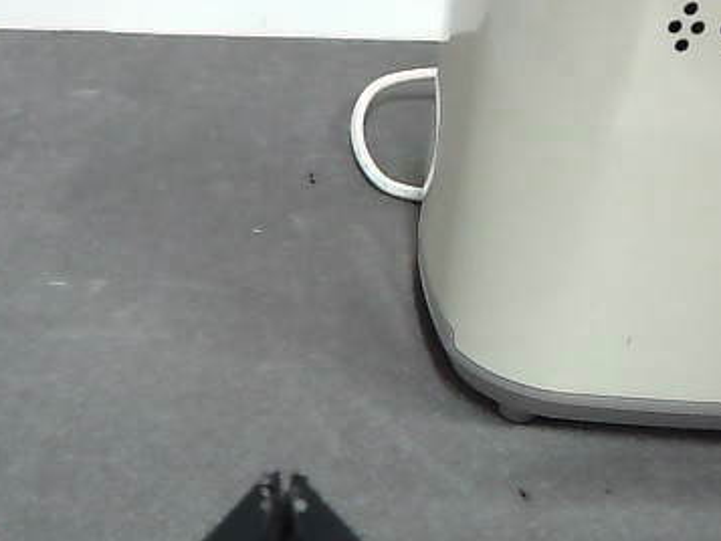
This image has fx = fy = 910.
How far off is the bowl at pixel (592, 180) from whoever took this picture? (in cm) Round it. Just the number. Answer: Not in the image.
please estimate depth for the spot at (544, 7)
(in cm) Round it. Just the number. Answer: 26
Where along the depth axis is the spot at (568, 265), counting from the camera? (in cm) Round it. Just the number. Answer: 29
